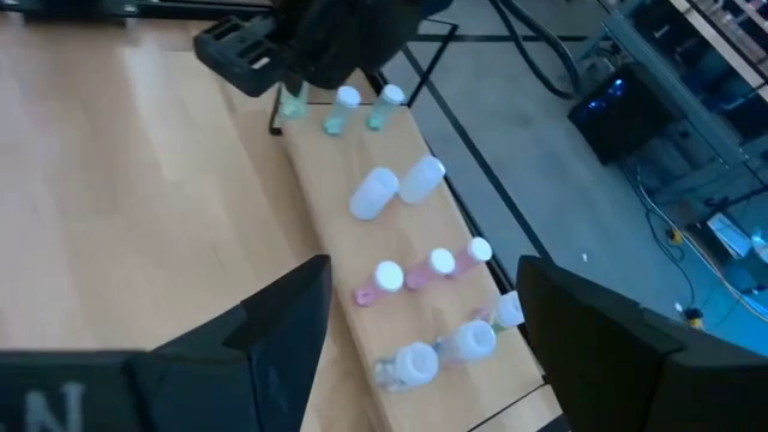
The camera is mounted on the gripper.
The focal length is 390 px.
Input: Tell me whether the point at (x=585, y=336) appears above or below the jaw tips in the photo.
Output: below
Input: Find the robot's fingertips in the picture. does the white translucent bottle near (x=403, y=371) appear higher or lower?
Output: lower
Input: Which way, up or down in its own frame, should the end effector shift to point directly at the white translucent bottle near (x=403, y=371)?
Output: down
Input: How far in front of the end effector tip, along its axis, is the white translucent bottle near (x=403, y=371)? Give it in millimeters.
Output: 158 millimeters
